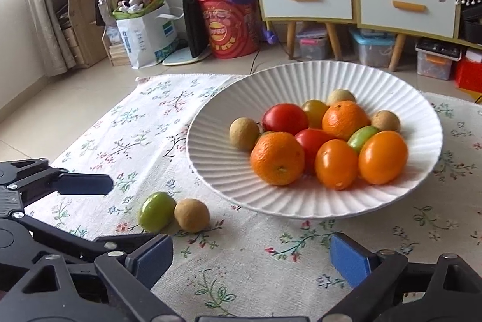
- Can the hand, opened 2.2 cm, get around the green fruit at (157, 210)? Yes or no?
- No.
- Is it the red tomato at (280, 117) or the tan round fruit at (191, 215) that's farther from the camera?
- The red tomato.
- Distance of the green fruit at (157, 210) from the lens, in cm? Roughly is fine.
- 21 cm.
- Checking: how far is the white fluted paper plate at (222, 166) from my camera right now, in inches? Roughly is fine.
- 8 in.
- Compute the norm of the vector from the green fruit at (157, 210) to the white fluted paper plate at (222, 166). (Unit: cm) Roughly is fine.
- 6 cm.
